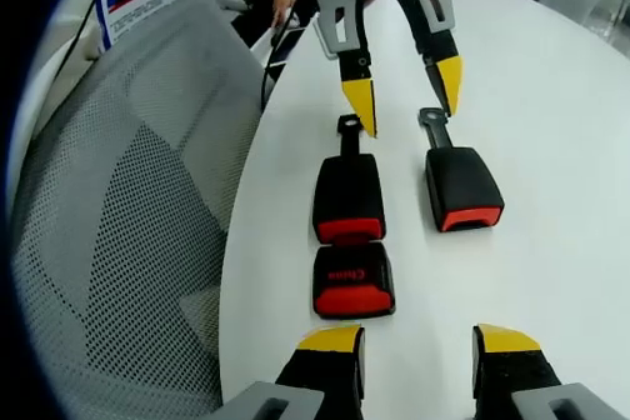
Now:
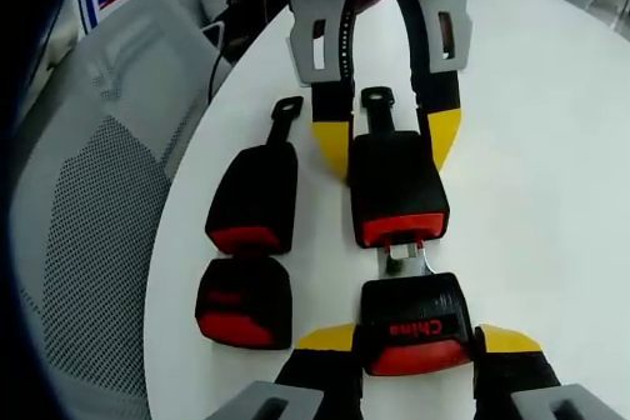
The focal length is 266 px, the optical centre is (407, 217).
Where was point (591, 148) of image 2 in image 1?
[591, 154]
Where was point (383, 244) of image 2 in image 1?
[454, 230]
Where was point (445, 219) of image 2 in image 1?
[500, 212]
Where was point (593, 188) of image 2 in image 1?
[594, 186]
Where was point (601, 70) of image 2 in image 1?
[596, 83]
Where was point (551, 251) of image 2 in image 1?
[568, 233]
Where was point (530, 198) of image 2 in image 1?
[549, 195]
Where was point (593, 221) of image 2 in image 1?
[596, 211]
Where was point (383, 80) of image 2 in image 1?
[422, 100]
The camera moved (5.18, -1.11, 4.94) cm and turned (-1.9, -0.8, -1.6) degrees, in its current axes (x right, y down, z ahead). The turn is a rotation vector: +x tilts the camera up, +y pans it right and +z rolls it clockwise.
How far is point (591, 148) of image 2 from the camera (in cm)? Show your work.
Same point in image 1: (591, 154)
Lens distortion: too large to triangulate
Depth ≈ 21.8 cm
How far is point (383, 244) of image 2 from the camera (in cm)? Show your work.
Same point in image 1: (454, 230)
Lens distortion: small
With the camera's turn undone = (454, 230) rotated by (1.9, 0.8, 1.6) degrees = (458, 223)
Disparity in x = 458 − 383 = 75 px
Pixels from centre = 458 − 407 = 51 px
Depth = (focal length × move right − pixels from centre × move ahead) / disparity = (266 × 5.18 − 51 × 4.94) / 75 = (1377.88 − 251.94) / 75 = 1125.94 / 75 = 15.0 cm
